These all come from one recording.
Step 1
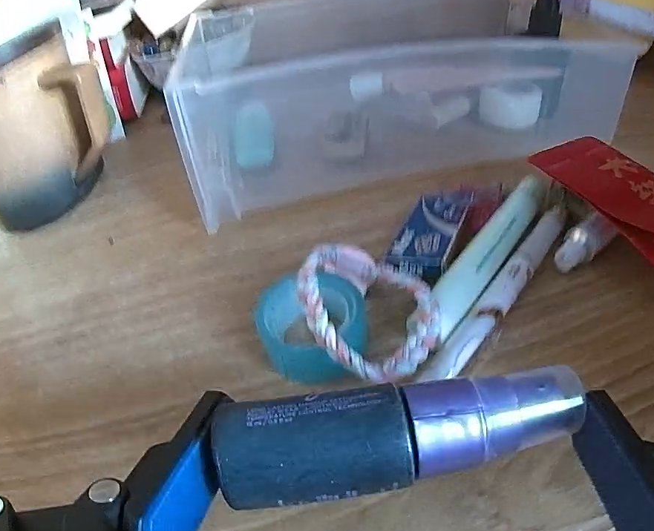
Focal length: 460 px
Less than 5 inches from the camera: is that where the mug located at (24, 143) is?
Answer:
no
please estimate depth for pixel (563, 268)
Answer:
6.8 inches
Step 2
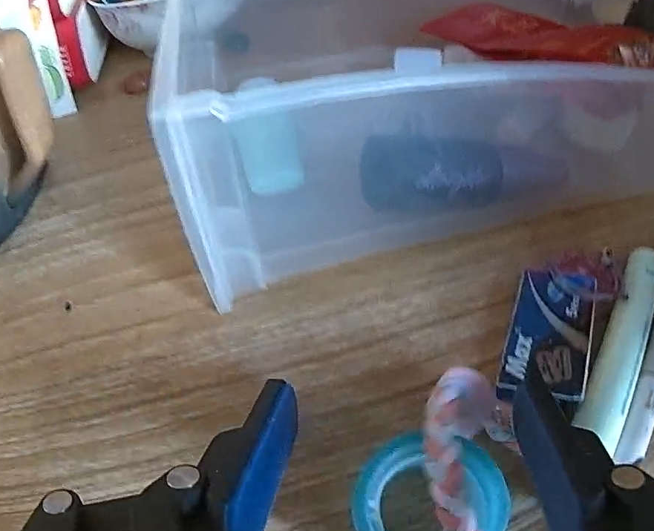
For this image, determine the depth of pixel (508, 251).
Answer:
6.5 inches
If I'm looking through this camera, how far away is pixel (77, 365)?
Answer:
5.4 inches
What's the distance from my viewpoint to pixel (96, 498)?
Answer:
4.4 inches
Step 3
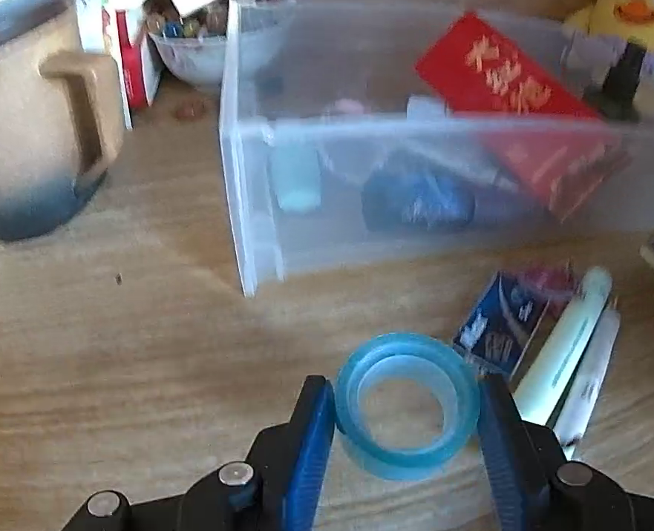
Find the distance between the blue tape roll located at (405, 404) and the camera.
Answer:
6.2 inches
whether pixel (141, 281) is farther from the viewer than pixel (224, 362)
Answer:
yes
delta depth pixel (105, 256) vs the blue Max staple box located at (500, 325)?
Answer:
1.3 inches
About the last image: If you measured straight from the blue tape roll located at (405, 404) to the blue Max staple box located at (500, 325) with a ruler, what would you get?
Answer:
2.0 inches
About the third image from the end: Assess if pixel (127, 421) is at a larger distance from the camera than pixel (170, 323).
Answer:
no
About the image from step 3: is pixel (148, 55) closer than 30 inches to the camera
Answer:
yes
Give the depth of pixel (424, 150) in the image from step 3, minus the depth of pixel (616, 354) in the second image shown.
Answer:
1.4 inches
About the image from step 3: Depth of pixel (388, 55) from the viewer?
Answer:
11.0 inches
